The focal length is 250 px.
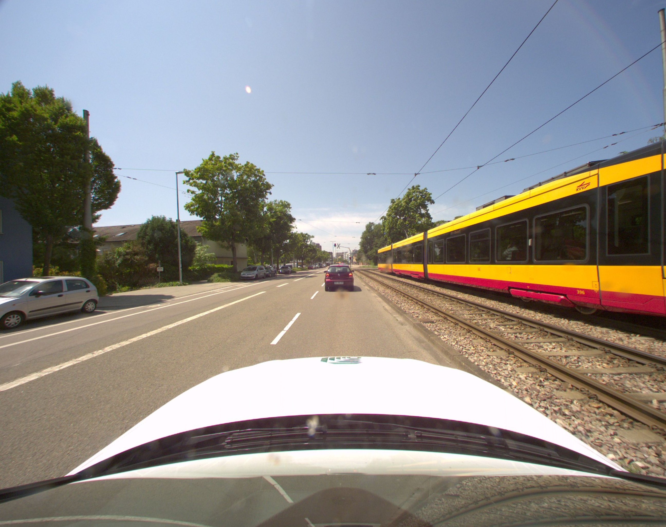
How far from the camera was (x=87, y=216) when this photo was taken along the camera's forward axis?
47.1 feet

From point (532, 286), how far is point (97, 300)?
15.9 meters

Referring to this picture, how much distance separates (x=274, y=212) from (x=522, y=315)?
1551 inches

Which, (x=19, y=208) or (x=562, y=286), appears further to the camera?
(x=19, y=208)

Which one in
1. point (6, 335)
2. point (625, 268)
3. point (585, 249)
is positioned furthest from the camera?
point (6, 335)

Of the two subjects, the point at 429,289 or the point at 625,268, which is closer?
the point at 625,268

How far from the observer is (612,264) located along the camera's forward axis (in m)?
4.83

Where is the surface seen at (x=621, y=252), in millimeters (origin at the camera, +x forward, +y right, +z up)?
(4676, 5320, 185)

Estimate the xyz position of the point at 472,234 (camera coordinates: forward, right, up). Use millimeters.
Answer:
(10116, 5457, 1120)

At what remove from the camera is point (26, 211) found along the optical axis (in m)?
12.6

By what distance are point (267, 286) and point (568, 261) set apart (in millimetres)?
16032

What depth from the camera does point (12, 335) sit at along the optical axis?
7075 mm

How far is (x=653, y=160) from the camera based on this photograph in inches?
168

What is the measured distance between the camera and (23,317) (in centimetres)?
802

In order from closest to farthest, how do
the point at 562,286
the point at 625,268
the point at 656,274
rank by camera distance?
the point at 656,274 → the point at 625,268 → the point at 562,286

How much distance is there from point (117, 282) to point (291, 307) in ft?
80.3

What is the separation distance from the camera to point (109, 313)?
34.4ft

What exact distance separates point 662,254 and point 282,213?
41165 mm

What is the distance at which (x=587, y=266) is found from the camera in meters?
5.35

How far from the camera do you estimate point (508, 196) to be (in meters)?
8.57

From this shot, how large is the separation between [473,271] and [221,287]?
18568 mm

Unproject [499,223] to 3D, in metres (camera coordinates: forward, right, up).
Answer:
(8.66, 5.62, 1.32)
